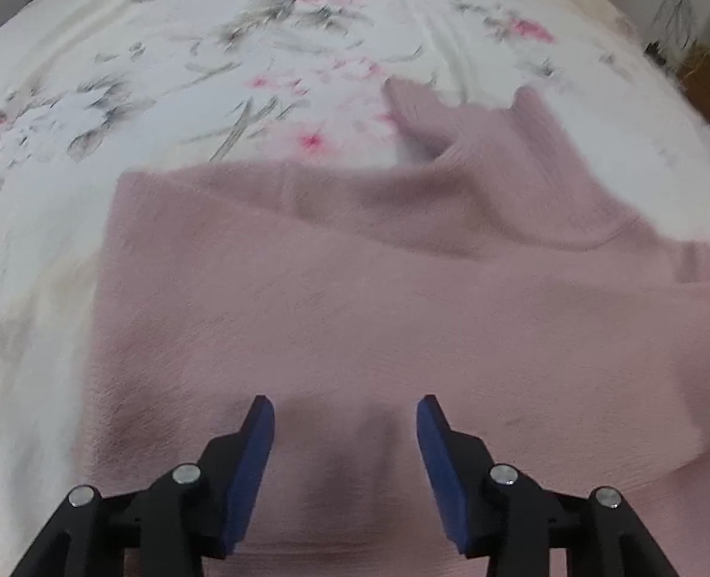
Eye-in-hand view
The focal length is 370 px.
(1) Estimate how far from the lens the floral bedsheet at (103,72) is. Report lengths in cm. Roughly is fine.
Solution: 23 cm
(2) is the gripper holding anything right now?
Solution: no, nothing between its fingers
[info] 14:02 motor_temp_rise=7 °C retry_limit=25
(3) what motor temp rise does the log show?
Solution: the log shows a motor temp rise of 7 °c.
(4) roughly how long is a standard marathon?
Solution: about 42.2 km
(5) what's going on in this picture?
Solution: a folded pink high-necked top is lying on a white sheet with a floral print, with two open gripper fingers in front of the camera.
